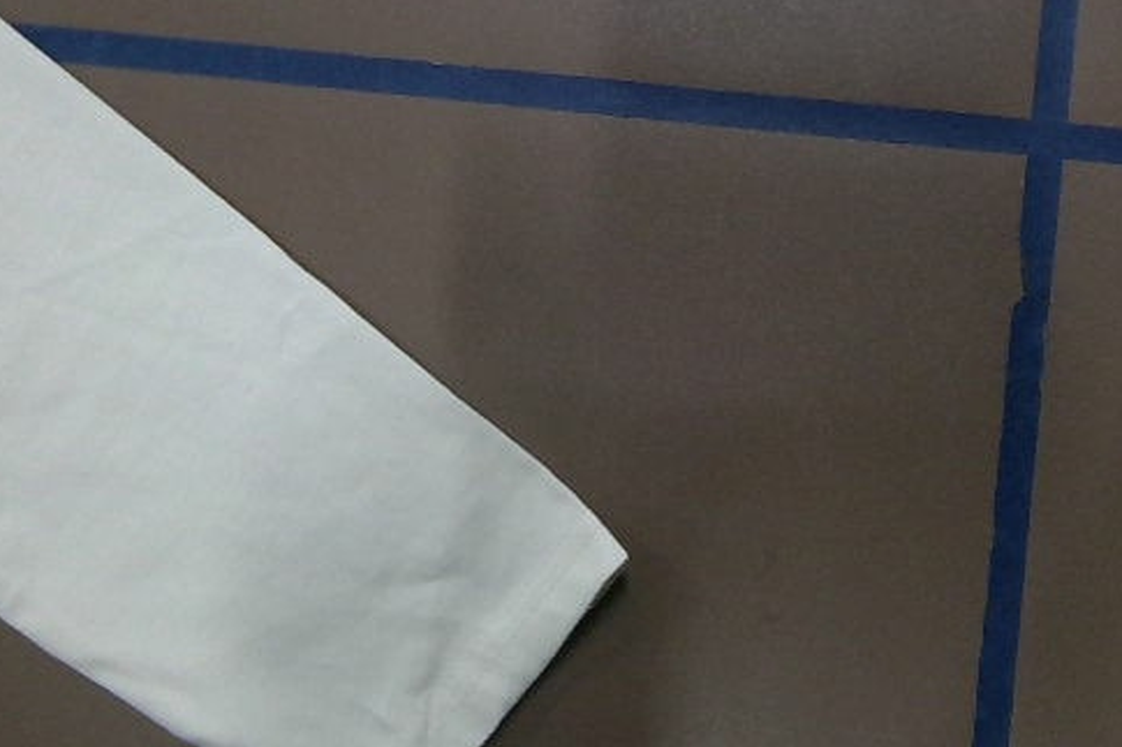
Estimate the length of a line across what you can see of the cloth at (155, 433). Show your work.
True span ≈ 12.6 cm
Endpoints: (6, 618), (293, 265)
Apparent span = √((293 - 6)² + (618 - 265)²) = 455 px
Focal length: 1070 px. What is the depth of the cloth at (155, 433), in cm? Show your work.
Distance from the camera = focal length × true span / apparent span = 1070 × 12.6 / 455 = 29.6 cm
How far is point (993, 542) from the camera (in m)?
0.293
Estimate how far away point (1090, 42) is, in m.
0.296
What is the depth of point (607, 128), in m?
0.298
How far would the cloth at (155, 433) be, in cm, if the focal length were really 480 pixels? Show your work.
Distance from the camera = focal length × true span / apparent span = 480 × 12.6 / 455 = 13.3 cm
